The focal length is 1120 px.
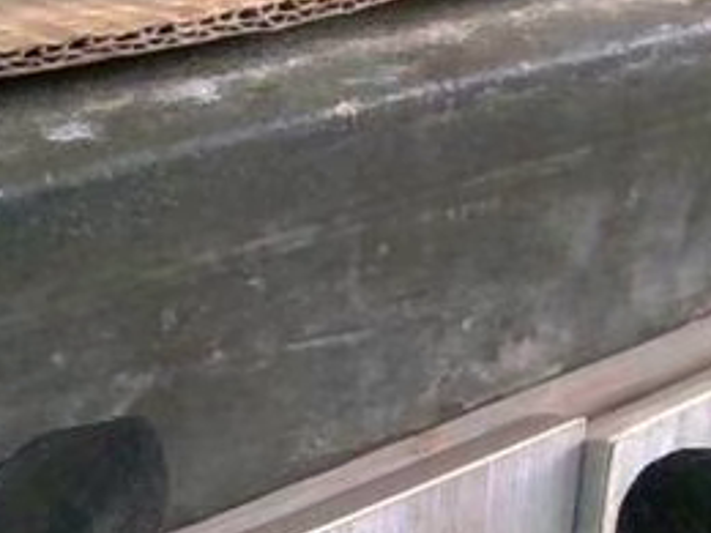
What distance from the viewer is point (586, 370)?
26.0cm

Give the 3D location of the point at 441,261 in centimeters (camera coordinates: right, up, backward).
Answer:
(1.7, 0.0, -22.0)

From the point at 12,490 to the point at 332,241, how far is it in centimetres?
12.5

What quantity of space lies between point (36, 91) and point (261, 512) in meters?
0.091

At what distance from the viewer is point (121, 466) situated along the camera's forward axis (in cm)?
9.1

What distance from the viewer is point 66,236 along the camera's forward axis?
17.5 cm

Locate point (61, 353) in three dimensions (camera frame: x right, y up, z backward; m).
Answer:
(-0.048, -0.015, -0.182)

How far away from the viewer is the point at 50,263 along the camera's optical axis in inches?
6.90

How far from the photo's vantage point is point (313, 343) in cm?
21.1

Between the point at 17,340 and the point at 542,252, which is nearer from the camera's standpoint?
the point at 17,340

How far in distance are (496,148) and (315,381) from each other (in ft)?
0.183

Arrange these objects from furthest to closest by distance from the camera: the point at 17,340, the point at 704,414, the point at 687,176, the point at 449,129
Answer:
1. the point at 704,414
2. the point at 687,176
3. the point at 449,129
4. the point at 17,340

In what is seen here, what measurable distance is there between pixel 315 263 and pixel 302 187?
0.015m

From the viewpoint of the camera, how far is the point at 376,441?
0.231 meters

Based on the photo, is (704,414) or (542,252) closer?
(542,252)

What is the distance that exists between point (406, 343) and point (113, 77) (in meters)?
0.075

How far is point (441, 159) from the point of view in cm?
21.0

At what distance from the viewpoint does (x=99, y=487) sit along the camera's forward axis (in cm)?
8.5

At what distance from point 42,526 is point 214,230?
0.377 ft

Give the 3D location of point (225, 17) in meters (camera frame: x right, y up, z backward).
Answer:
(-0.023, 0.044, -0.206)

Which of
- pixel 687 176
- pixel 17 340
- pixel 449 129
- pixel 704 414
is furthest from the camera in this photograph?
pixel 704 414

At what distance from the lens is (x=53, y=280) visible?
17.7cm

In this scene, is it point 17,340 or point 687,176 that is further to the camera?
point 687,176
